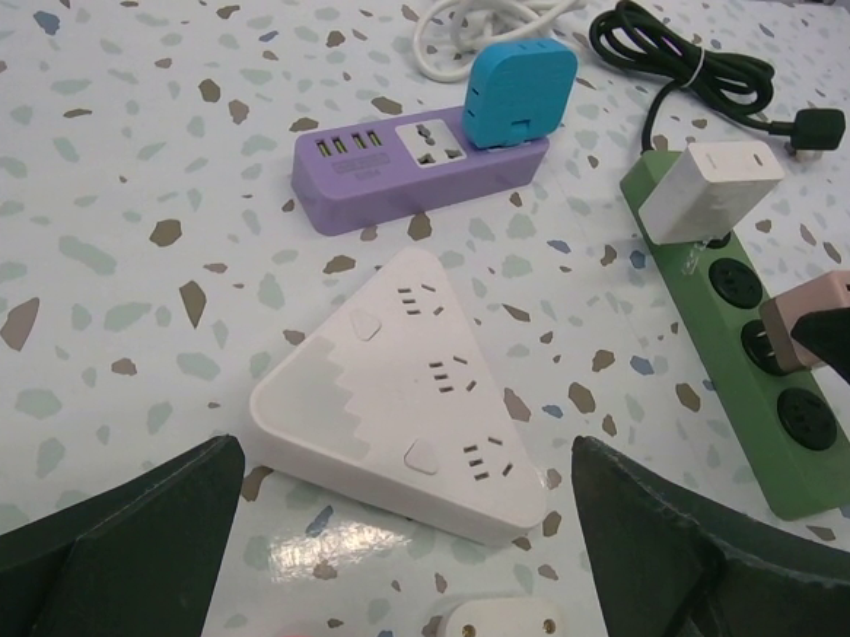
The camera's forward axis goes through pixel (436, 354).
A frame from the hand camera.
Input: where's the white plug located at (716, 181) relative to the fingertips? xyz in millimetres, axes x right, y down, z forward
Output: [156, -116, 149]
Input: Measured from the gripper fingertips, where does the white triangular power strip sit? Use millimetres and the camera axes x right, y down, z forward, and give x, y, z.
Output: [-14, -1, 89]
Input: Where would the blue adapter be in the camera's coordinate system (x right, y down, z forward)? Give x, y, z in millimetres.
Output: [46, -151, 309]
